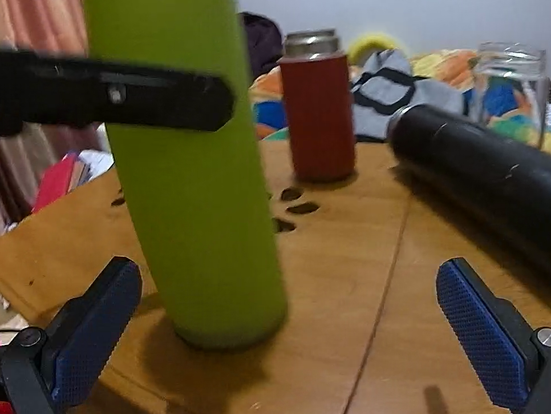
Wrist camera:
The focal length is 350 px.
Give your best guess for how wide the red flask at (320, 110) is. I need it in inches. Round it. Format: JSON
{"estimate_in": 2}
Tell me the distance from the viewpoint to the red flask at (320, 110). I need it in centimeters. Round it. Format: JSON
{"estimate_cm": 28}
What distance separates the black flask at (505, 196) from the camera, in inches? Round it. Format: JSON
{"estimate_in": 7}
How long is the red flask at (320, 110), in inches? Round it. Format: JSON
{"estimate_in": 5}
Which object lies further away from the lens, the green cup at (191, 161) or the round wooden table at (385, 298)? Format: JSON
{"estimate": "round wooden table"}
